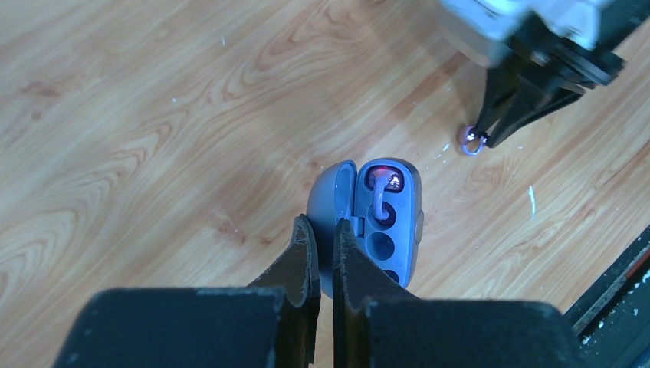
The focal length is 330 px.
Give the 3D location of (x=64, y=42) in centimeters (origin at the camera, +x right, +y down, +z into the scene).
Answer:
(-21.0, -11.4, 25.9)

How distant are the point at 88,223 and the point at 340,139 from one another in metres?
0.22

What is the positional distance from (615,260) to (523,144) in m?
0.16

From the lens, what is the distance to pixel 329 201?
0.432 ft

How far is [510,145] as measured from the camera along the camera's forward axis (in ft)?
1.06

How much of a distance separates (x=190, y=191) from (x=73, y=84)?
0.402 ft

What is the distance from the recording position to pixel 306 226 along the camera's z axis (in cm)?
12.9

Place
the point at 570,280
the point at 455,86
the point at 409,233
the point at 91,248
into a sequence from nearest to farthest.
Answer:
the point at 409,233, the point at 91,248, the point at 455,86, the point at 570,280

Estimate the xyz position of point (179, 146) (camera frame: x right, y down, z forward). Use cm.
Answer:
(-12.5, -3.3, 27.3)

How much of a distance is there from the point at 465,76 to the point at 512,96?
7.8 cm

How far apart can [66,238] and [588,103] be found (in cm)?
49.7

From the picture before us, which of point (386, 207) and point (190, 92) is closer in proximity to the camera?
point (386, 207)

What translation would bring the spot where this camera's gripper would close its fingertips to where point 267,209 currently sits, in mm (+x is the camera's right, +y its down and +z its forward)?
(-53, 2, 136)

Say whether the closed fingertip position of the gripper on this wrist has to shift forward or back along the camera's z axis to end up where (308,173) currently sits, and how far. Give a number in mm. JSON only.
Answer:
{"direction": "forward", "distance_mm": 142}

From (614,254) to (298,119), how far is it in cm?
35.3

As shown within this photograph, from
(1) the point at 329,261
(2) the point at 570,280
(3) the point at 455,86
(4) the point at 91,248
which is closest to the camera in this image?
(1) the point at 329,261

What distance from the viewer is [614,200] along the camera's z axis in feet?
1.12

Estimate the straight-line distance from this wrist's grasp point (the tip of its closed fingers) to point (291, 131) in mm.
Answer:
157

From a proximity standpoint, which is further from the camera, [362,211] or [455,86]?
[455,86]

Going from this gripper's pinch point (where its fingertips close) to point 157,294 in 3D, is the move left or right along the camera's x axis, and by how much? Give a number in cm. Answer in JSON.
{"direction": "left", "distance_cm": 1.6}

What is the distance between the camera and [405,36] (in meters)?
0.30

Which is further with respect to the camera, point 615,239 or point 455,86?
point 615,239

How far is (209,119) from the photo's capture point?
0.910ft

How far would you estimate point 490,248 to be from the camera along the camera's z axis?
0.32m

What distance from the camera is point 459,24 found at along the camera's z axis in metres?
0.17

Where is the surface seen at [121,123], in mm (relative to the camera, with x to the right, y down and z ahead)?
(-170, -52, 266)

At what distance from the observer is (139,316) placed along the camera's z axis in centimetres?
3.2
